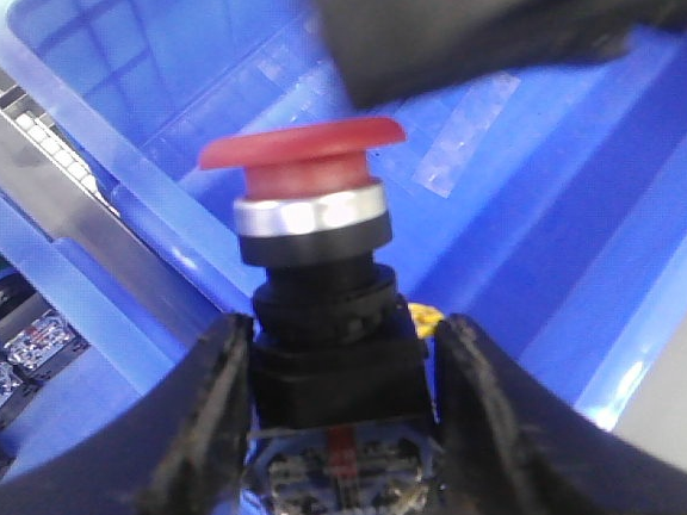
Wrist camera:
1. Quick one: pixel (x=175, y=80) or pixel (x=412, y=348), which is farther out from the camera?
pixel (x=175, y=80)
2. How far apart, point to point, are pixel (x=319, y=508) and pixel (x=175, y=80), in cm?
35.5 cm
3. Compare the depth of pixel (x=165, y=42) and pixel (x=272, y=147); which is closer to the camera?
pixel (x=272, y=147)
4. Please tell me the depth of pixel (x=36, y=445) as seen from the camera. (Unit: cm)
35.3 cm
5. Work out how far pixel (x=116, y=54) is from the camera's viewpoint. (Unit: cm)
33.9 cm
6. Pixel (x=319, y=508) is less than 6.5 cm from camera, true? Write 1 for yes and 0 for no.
0
